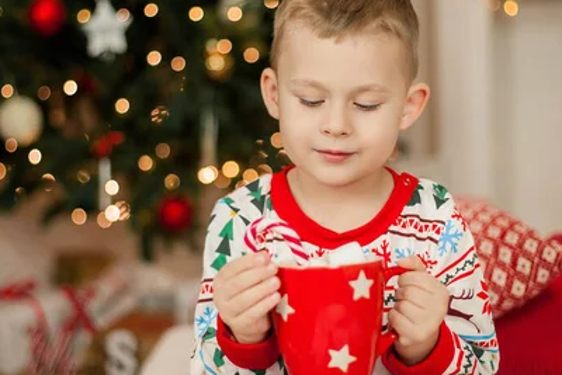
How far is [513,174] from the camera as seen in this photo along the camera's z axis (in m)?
2.70

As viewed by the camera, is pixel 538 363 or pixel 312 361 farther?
pixel 538 363

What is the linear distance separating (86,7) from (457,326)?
5.32 ft

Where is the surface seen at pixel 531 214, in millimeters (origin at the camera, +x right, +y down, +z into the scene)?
(794, 84, 2706)

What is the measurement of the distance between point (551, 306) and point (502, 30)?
1419 mm

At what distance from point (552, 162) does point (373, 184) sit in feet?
5.36

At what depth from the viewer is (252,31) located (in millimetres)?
2217

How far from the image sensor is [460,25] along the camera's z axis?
2594 mm

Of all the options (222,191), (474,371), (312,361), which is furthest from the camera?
(222,191)

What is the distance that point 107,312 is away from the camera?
2.46 m

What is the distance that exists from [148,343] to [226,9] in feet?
3.02

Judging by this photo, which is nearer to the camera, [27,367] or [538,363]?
[538,363]

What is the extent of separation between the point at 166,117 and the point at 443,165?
0.92 meters

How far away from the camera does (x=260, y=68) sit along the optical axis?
2.34 m

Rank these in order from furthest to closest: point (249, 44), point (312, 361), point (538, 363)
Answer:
point (249, 44) → point (538, 363) → point (312, 361)

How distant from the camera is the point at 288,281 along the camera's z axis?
844mm

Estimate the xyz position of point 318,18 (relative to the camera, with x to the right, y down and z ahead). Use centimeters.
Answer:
(5, -21, 104)

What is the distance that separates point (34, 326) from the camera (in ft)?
7.81

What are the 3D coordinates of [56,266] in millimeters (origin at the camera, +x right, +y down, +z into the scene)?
(-756, 265, 2874)

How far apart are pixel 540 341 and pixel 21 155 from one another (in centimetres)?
161

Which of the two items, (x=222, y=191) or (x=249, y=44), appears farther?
(x=222, y=191)

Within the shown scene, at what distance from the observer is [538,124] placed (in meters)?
2.63

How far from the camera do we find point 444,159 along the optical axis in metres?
2.66
